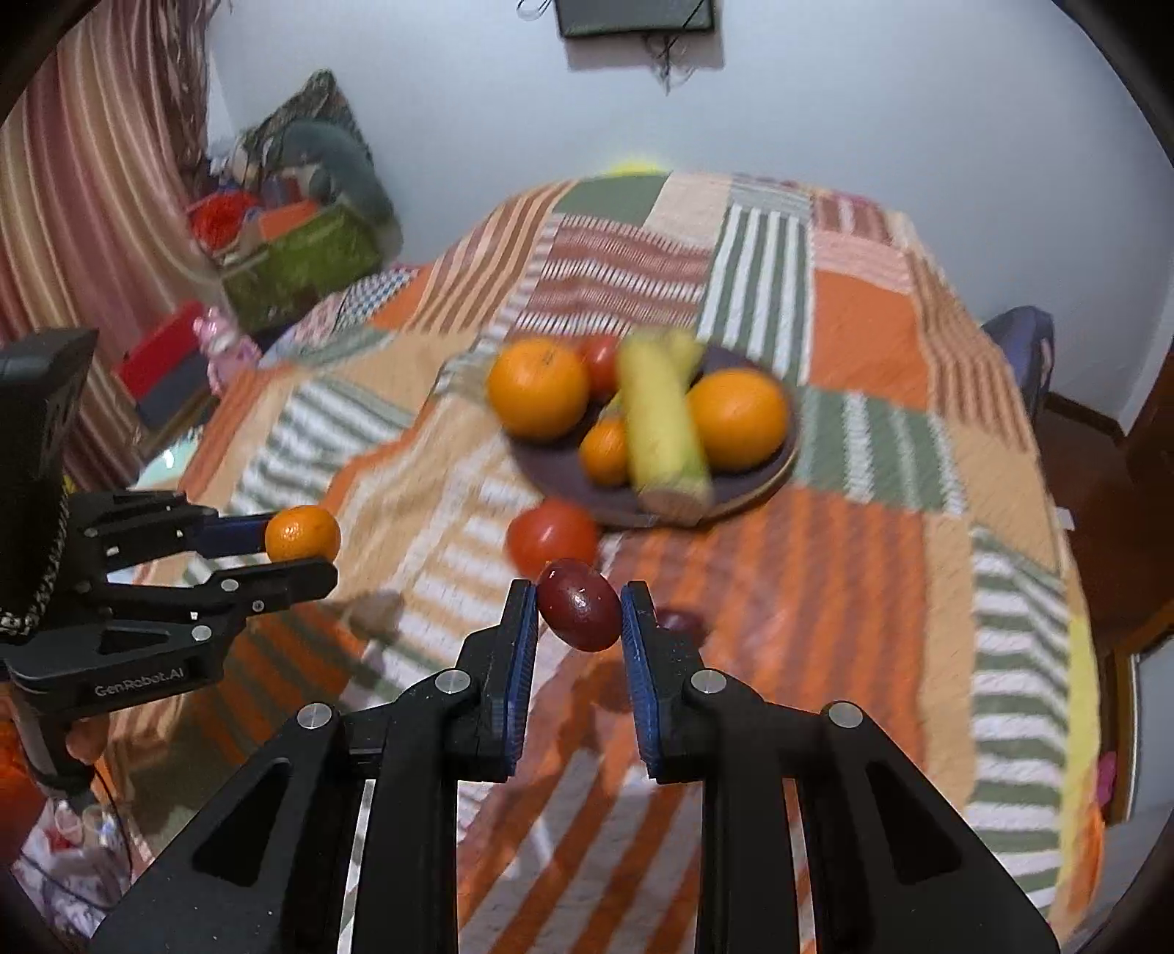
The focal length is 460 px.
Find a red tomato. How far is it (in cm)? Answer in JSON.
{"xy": [552, 531], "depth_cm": 21.0}
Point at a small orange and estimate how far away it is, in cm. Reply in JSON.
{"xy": [739, 405], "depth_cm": 23.2}
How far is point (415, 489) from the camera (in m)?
0.28
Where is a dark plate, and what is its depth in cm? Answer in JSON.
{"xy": [552, 468], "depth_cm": 27.9}
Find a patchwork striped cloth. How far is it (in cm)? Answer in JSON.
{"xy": [907, 577], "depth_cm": 18.8}
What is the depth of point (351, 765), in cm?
6.0
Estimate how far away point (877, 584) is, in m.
0.19
